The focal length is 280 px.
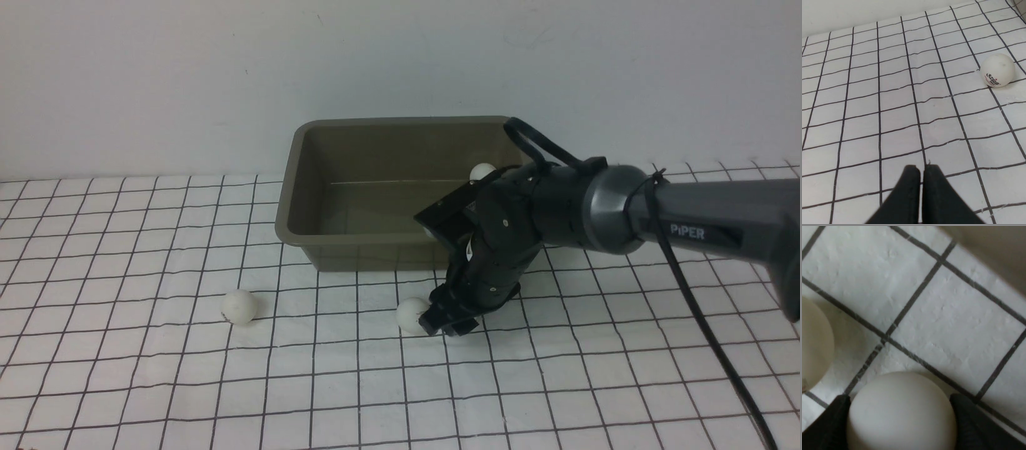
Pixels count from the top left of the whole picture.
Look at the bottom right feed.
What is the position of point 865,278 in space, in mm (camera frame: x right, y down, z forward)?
(-20, -25, 119)

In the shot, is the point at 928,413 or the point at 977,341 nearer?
the point at 928,413

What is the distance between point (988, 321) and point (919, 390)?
0.154 feet

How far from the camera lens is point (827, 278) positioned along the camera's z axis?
11.8 centimetres

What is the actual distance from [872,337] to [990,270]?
0.191 feet

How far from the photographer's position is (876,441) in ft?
0.30

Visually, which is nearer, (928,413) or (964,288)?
(928,413)

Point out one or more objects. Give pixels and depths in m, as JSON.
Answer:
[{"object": "table tennis ball", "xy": [900, 421], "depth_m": 0.093}]

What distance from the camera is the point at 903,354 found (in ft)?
0.40

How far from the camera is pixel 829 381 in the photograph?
120 mm

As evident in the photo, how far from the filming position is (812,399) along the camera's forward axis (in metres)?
0.12

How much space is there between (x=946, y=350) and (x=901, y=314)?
0.03 m

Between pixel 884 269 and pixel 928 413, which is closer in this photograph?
pixel 928 413

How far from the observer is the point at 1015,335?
0.419ft

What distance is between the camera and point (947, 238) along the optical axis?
0.398ft

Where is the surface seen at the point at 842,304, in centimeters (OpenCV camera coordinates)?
(-3.1, -1.4, 11.9)

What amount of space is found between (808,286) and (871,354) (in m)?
0.04

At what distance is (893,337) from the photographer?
0.12m
